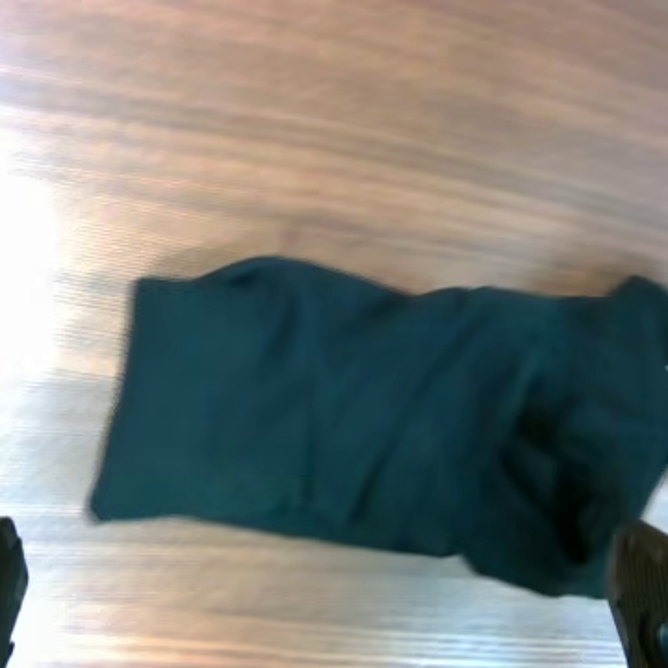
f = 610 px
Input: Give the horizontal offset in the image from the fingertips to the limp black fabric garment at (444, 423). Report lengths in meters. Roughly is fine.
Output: 0.07m right
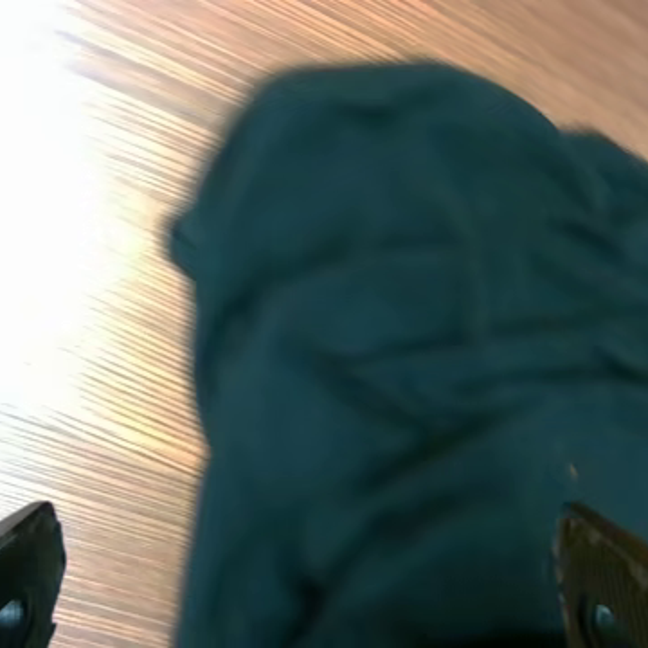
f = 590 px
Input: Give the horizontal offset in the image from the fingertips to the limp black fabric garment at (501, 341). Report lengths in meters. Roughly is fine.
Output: 0.09m right
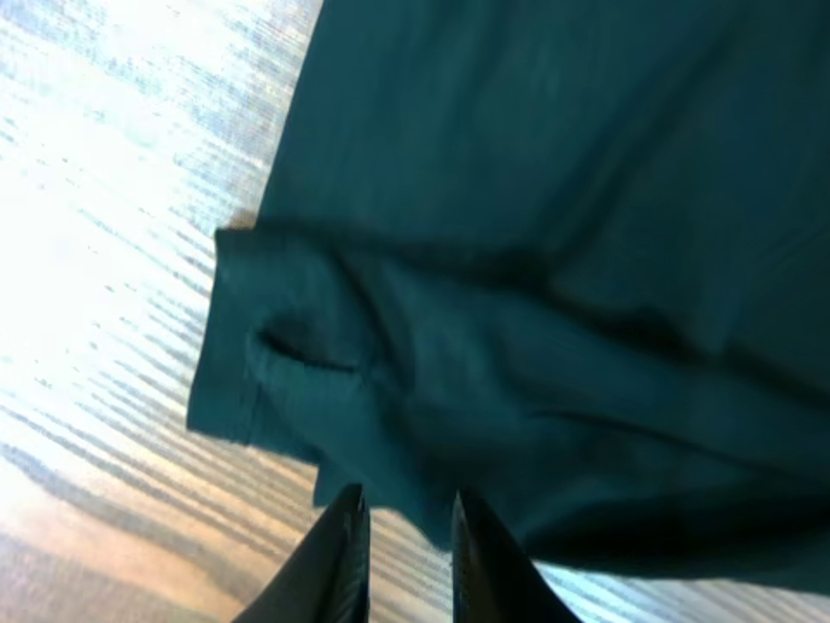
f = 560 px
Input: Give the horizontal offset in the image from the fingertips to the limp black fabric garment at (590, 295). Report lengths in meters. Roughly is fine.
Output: 0.06m right
